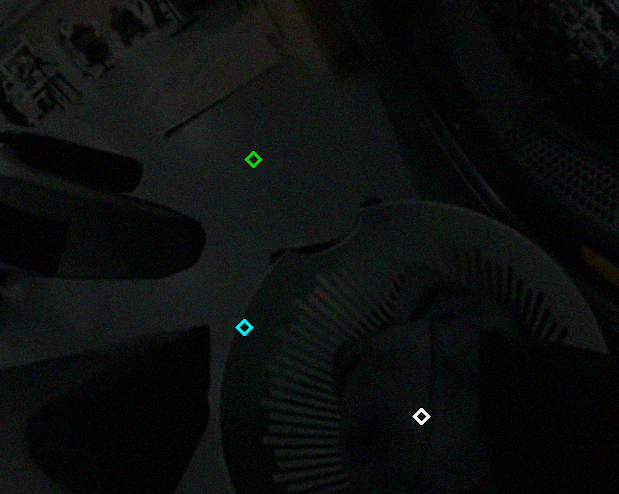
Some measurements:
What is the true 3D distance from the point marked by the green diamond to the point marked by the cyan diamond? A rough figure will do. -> 0.78 meters
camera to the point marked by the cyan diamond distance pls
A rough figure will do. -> 0.36 meters
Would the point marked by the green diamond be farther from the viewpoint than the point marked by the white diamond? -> yes
